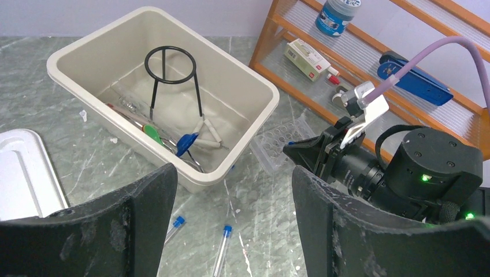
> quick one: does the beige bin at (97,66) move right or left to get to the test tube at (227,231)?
right
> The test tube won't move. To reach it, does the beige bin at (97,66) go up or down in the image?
down
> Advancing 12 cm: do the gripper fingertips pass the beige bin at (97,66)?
No.
